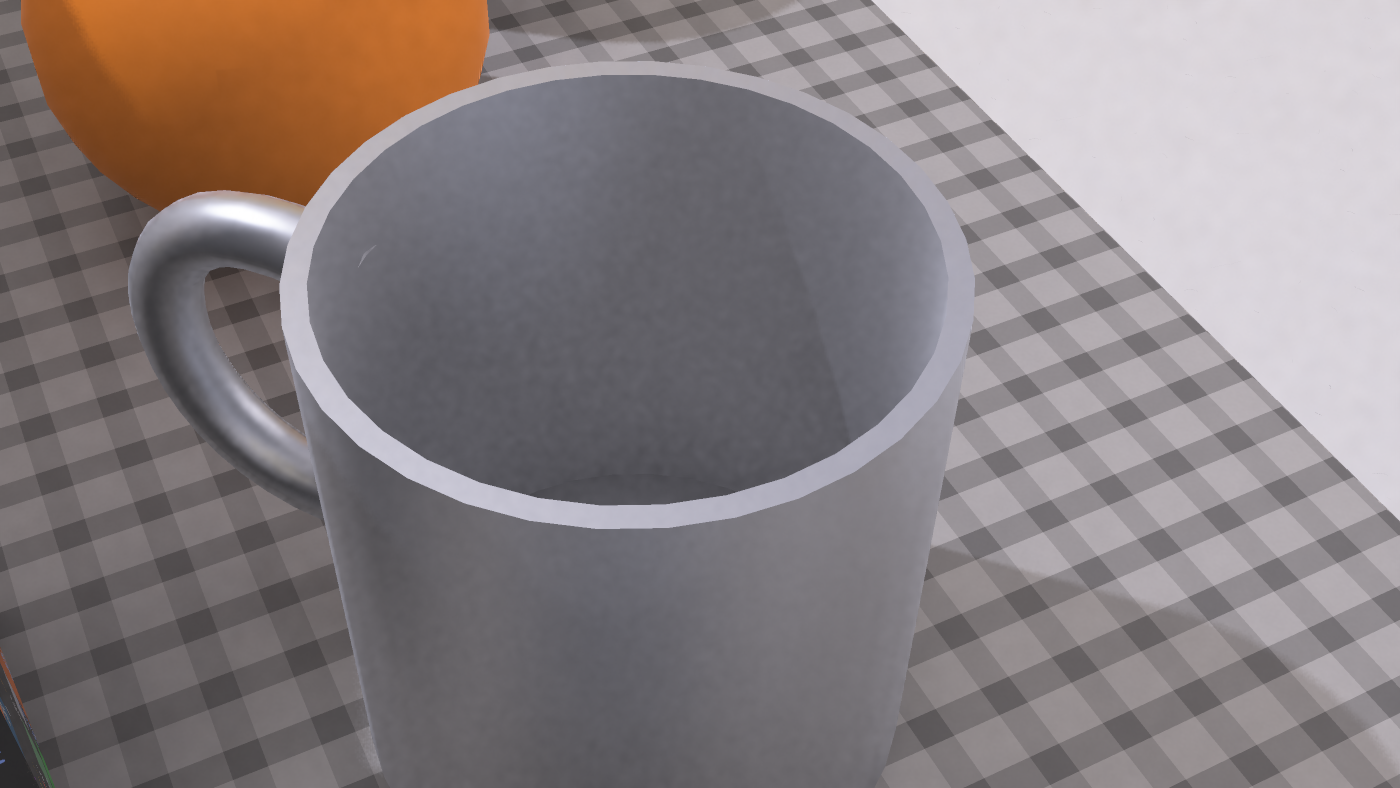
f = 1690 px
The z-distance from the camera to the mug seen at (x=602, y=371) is 25.4 cm.
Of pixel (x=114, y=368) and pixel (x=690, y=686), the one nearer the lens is pixel (x=690, y=686).
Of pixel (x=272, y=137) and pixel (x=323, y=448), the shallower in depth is pixel (x=323, y=448).
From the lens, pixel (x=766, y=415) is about 25.4 cm away.
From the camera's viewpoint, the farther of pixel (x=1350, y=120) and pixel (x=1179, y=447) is pixel (x=1350, y=120).
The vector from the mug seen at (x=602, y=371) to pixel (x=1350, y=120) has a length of 132.5 cm.
